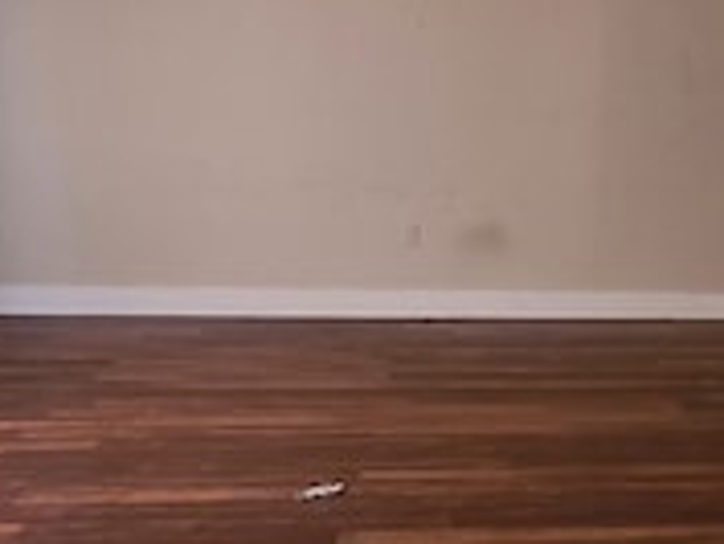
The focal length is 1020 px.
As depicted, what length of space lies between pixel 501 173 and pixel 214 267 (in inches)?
58.3

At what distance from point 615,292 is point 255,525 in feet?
9.15

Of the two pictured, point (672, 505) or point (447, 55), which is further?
point (447, 55)

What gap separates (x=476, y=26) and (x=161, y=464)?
2655 mm

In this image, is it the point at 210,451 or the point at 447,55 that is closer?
the point at 210,451

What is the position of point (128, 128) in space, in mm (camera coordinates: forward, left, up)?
(5300, 1023, 682)

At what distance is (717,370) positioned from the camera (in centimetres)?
420

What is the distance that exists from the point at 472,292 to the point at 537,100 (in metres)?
1.03

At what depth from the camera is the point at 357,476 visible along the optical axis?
128 inches

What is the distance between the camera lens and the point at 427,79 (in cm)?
510

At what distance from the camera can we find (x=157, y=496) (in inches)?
126

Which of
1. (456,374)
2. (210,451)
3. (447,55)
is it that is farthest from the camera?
(447,55)

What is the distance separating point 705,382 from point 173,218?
273 centimetres

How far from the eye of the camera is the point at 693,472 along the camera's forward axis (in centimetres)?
312

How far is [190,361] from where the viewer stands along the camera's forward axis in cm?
457

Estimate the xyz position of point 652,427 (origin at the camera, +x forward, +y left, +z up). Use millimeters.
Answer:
(3541, -1046, -561)

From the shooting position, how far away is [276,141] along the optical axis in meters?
5.25

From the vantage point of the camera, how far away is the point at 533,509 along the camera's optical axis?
2.91 meters

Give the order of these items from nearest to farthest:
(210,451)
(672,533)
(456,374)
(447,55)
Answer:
1. (672,533)
2. (210,451)
3. (456,374)
4. (447,55)

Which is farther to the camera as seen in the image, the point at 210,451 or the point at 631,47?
the point at 631,47

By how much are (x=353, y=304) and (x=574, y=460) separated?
2.22 m

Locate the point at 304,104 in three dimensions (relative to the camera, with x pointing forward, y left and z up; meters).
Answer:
(5.19, 0.22, 0.81)

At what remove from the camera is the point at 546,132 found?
16.7 feet
